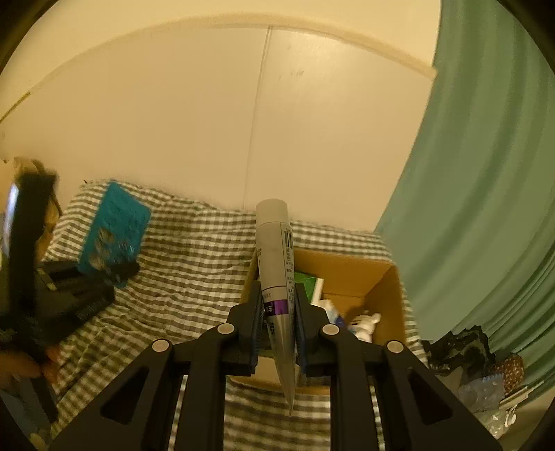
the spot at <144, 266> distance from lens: 38 cm
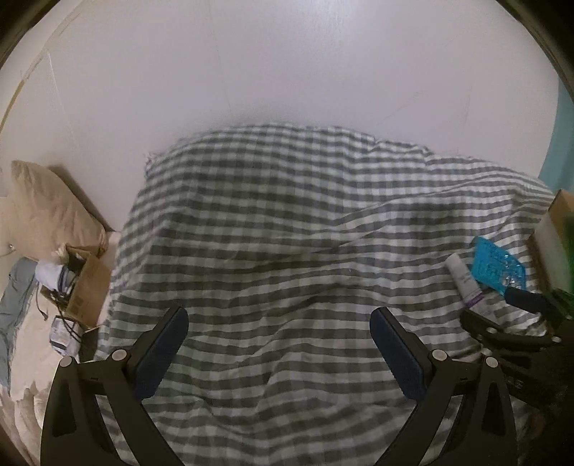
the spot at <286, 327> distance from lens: 18 cm
